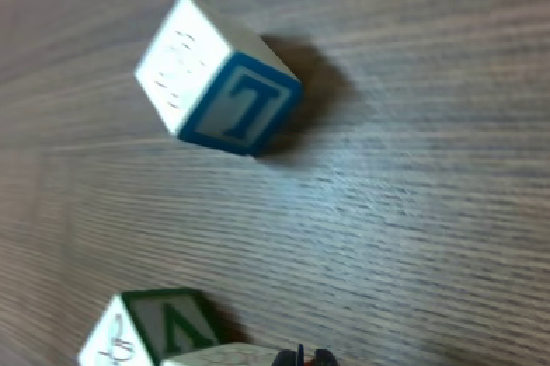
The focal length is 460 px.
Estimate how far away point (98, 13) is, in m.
0.216
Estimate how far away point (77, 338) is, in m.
0.200
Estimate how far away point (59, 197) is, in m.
0.222
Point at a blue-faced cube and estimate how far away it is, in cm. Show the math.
Pixel: (220, 87)
Edges: (150, 44), (280, 124)
Span in the image = sqrt((280 - 150)^2 + (124 - 44)^2) = 153 px
Actual span ≈ 4.3 cm
Distance = focal length * actual span / span in the image = 460 * 4.3 / 153 = 12.9 cm
